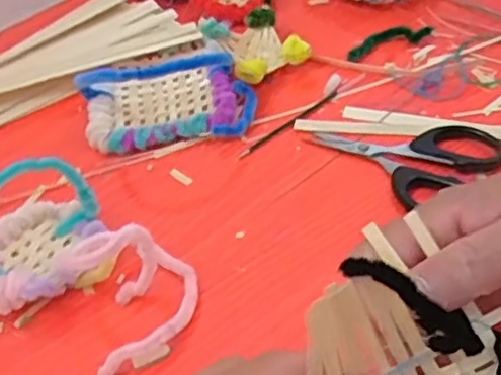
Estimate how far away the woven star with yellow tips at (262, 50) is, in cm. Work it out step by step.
Opposite edges: (199, 21), (311, 57)
True span ≈ 7.8 cm
Apparent span = sqrt((311 - 199)^2 + (57 - 21)^2) = 118 px
Focal length ≈ 670 px
Distance from the camera = focal length * true span / apparent span = 670 * 7.8 / 118 = 44.3 cm
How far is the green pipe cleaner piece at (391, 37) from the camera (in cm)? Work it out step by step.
Opposite edges: (347, 54), (433, 29)
True span ≈ 6.1 cm
Apparent span = sqrt((433 - 347)^2 + (54 - 29)^2) = 90 px
Distance from the camera = focal length * true span / apparent span = 670 * 6.1 / 90 = 45.4 cm
